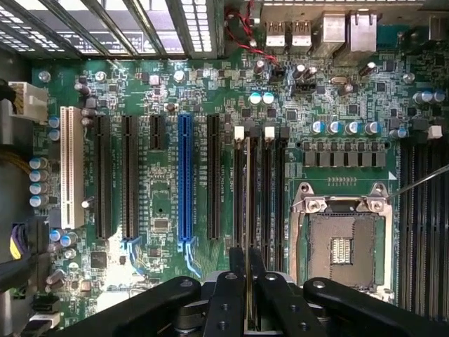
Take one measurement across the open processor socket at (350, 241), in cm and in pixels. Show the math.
Real size ≈ 7.6 cm
Endpoints: (290, 241), (391, 241)
Size in the image = 391 - 290 = 101 px
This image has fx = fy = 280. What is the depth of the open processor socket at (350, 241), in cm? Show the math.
Distance = focal length · real size / size in the image = 280 · 7.6 / 101 = 21.1 cm
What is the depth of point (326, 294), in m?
0.094
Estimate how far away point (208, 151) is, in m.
0.199
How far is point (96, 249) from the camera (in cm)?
20.8
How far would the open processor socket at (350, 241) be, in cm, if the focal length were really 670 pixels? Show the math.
Distance = focal length · real size / size in the image = 670 · 7.6 / 101 = 50.4 cm
